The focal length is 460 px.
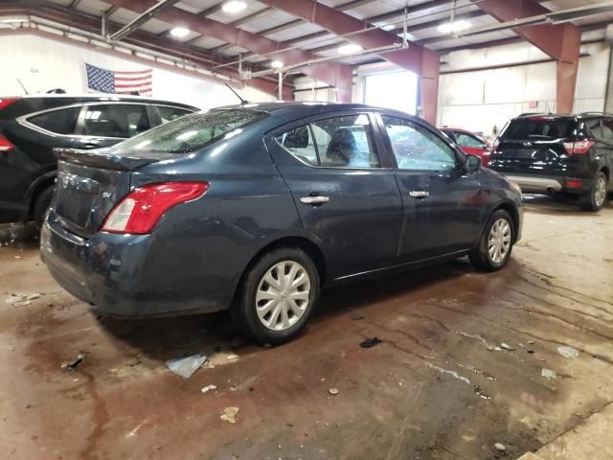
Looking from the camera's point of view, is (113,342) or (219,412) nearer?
(219,412)

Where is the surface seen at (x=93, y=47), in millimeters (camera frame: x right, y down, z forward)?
(-6936, -5938, 14820)

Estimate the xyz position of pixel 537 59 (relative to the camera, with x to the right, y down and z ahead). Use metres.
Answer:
(6.88, -5.06, 13.55)

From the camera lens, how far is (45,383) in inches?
89.8

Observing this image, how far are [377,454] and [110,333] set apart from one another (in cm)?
183

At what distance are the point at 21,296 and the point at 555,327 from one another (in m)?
3.86

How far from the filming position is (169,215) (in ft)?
7.20

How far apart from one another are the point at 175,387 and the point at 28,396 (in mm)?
680

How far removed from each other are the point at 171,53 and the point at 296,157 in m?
16.5

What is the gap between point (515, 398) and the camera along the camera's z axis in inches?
89.8

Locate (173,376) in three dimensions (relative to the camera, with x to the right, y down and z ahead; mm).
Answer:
(-696, 767, 2391)

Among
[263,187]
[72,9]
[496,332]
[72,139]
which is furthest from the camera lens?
[72,9]

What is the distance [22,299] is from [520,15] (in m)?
11.3

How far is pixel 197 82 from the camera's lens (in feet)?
58.8

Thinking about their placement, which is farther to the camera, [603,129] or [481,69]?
[481,69]

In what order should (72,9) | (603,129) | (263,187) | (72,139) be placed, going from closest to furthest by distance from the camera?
(263,187), (72,139), (603,129), (72,9)

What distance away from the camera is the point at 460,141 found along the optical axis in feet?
37.9

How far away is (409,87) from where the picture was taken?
17453 mm

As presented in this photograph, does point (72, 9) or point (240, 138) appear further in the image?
point (72, 9)

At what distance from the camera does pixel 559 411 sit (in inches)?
86.1

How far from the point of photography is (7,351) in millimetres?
2598

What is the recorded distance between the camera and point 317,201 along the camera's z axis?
2717 millimetres

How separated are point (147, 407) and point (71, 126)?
3.67 metres
